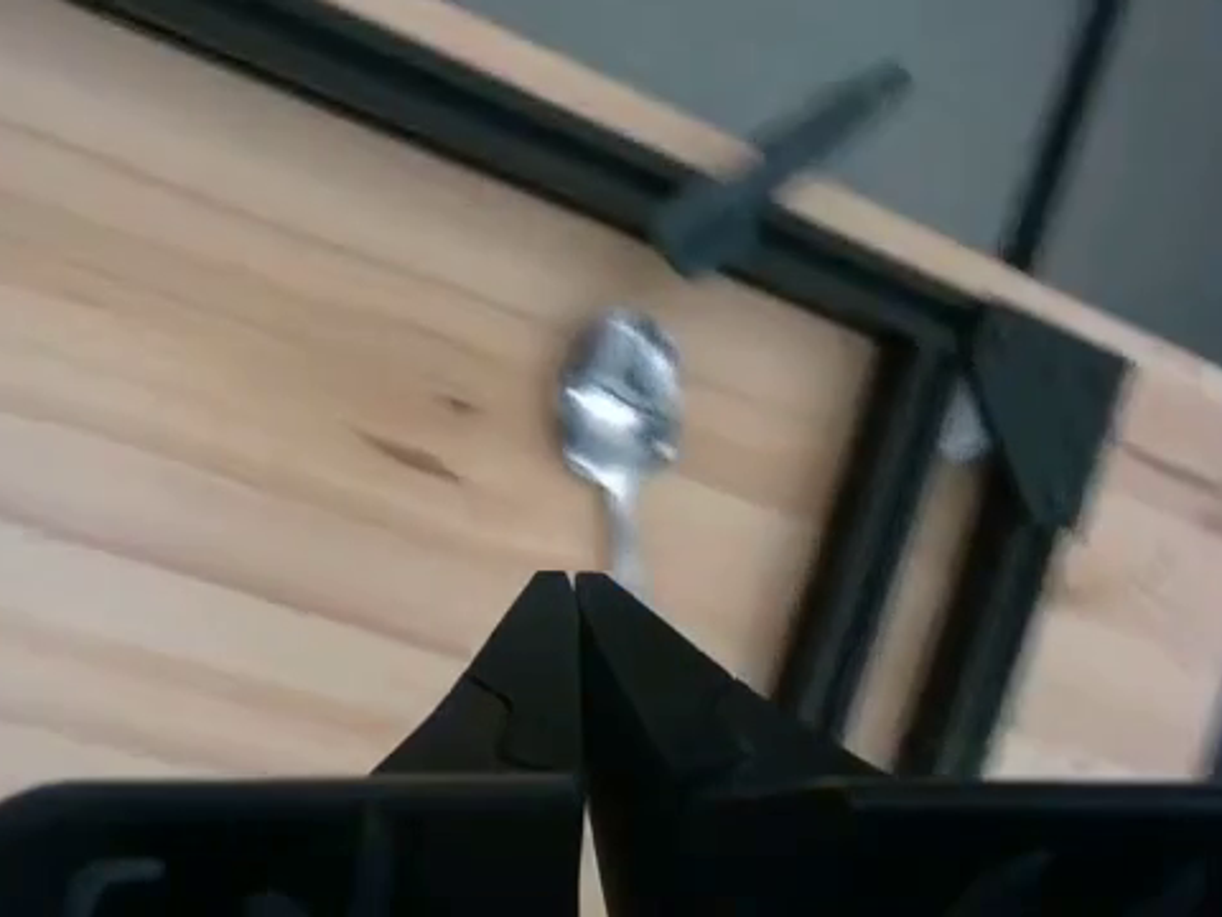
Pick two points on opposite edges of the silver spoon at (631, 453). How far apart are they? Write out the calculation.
Physical span ≈ 3.6 cm
Opposite edges: (563, 445), (674, 459)
Span in the image = √((674 - 563)² + (459 - 445)²) = 112 px
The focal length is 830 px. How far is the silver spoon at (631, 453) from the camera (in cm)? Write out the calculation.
Distance = focal length × physical span / span in the image = 830 × 3.6 / 112 = 26.7 cm
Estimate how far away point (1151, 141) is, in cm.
101.5
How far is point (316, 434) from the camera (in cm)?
23.6
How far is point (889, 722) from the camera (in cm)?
27.5
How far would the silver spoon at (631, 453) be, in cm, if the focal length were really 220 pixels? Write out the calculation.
Distance = focal length × physical span / span in the image = 220 × 3.6 / 112 = 7.1 cm
